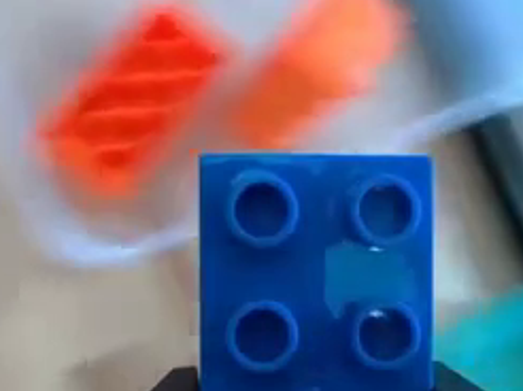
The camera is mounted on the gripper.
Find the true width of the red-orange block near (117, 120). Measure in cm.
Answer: 3.2 cm
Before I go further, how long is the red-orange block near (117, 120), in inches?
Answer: 2.7 in
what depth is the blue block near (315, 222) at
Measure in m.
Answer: 0.092 m
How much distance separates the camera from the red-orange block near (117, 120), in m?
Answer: 0.214 m
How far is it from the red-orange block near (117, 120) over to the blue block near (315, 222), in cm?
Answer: 13.7 cm
